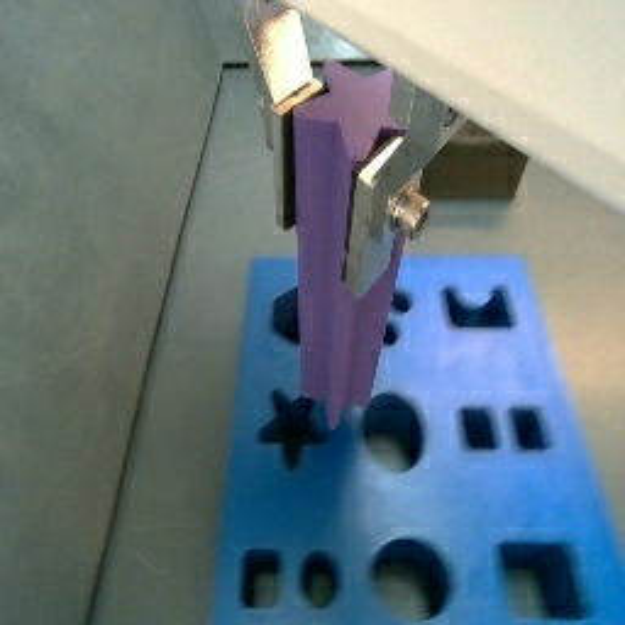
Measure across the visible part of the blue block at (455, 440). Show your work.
Actual span ≈ 22.8 cm
Endpoints: (233, 440), (582, 440)
Span in the image = 582 − 233 = 349 px
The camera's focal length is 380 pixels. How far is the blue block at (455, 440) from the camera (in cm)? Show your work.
Depth = focal length × actual span ÷ span in the image = 380 × 22.8 ÷ 349 = 24.8 cm
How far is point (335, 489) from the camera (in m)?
0.237
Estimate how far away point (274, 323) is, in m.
0.313
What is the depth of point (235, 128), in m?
0.511
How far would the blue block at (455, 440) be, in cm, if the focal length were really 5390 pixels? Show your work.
Depth = focal length × actual span ÷ span in the image = 5390 × 22.8 ÷ 349 = 352.1 cm
